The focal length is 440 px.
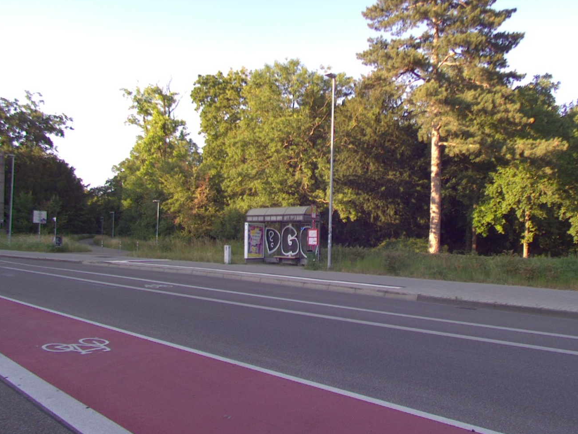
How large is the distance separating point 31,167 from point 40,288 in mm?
54773

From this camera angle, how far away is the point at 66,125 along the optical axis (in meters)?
69.0

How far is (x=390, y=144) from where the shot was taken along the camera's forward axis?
4759 centimetres

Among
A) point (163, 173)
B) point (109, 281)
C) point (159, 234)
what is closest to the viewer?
point (109, 281)

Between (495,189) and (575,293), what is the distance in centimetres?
2885

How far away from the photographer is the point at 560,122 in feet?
124

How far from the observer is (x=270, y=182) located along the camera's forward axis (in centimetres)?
3486

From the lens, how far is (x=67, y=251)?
36577mm

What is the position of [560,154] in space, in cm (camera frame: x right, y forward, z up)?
(2290, 3685, 510)

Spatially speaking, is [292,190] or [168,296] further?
[292,190]

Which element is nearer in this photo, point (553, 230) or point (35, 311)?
point (35, 311)

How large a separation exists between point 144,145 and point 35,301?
45738 millimetres

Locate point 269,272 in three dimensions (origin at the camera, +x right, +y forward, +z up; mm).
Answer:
(-810, 18881, -2293)

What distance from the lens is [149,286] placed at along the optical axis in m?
14.0

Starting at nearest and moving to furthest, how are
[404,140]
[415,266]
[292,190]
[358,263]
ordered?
[415,266]
[358,263]
[292,190]
[404,140]

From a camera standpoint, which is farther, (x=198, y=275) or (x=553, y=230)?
(x=553, y=230)

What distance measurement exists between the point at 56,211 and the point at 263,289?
52629 mm

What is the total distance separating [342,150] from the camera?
3851cm

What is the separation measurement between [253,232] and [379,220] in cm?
2445

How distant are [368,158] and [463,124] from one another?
55.0 ft

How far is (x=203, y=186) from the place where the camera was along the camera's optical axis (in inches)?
1515

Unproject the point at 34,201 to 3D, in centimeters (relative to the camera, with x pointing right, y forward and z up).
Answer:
(-3314, 5809, 197)

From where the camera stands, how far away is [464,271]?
1672cm
